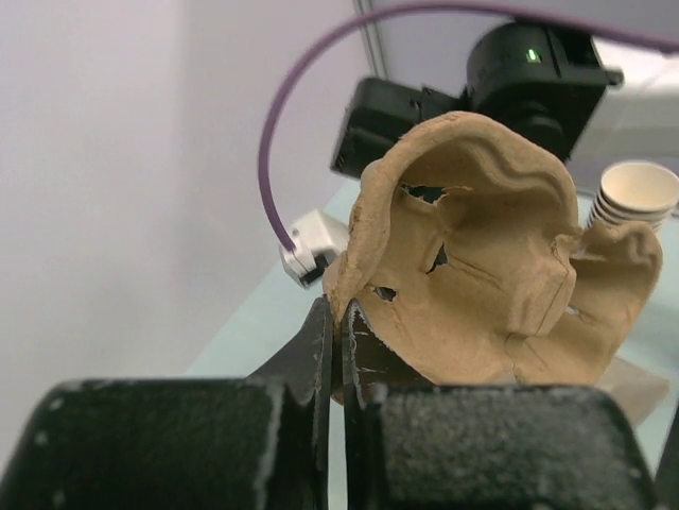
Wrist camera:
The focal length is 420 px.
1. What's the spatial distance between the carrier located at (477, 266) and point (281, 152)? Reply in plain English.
The vector from the carrier located at (477, 266) to point (281, 152) has a length of 67.7 centimeters.
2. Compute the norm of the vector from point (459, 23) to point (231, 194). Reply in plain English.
From point (459, 23) to point (231, 194) it is 51.4 centimeters.
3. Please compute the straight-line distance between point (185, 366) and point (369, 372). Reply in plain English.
Straight-line distance, point (185, 366) to point (369, 372): 78.9 centimeters.
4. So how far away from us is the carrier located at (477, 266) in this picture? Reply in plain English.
Seen from the camera, the carrier located at (477, 266) lies at a depth of 18.0 centimeters.
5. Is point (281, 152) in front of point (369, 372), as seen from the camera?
no
